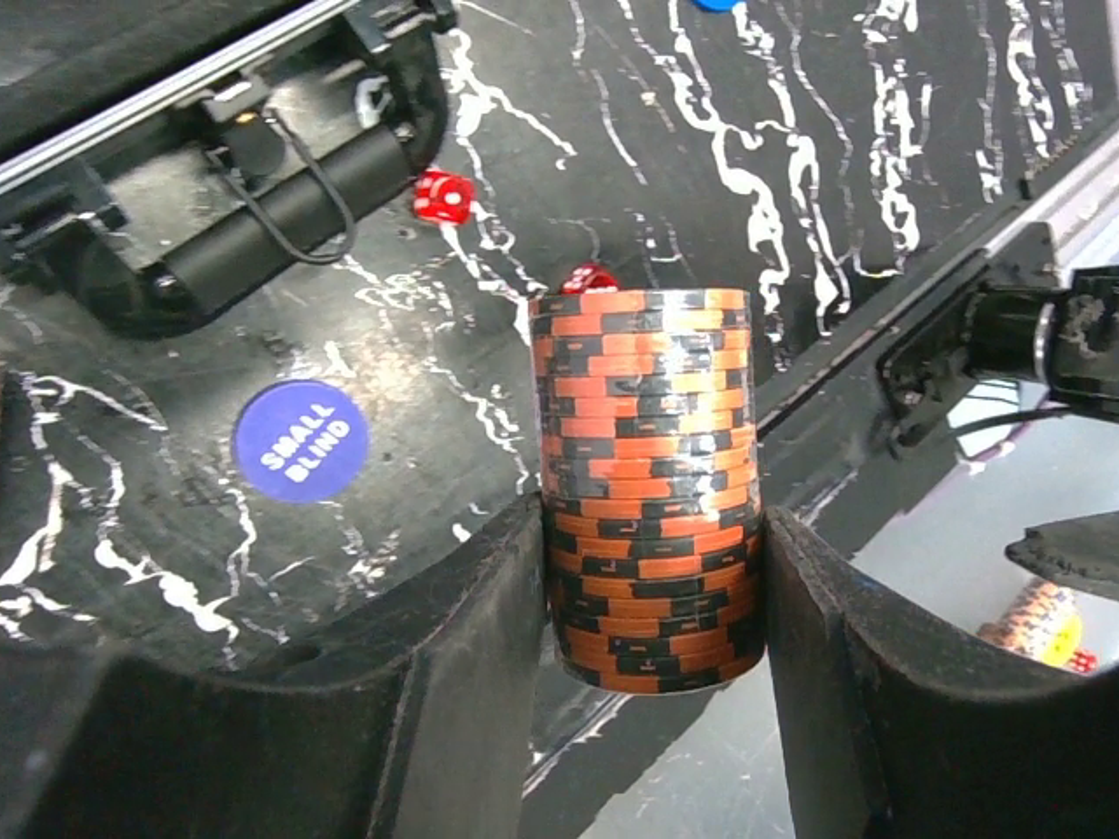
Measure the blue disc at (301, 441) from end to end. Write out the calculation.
Actual size ≈ 4.7 cm
Endpoints: (301, 380), (301, 502)
Size in pixels = 502 - 380 = 122 px
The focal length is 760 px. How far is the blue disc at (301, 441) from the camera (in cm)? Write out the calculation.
Distance from the camera = focal length × actual size / size in pixels = 760 × 4.7 / 122 = 29.3 cm
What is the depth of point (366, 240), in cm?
29.0
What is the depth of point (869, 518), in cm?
50.0
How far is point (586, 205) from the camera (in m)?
0.341
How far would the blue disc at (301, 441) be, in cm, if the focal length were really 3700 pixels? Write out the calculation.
Distance from the camera = focal length × actual size / size in pixels = 3700 × 4.7 / 122 = 142.5 cm
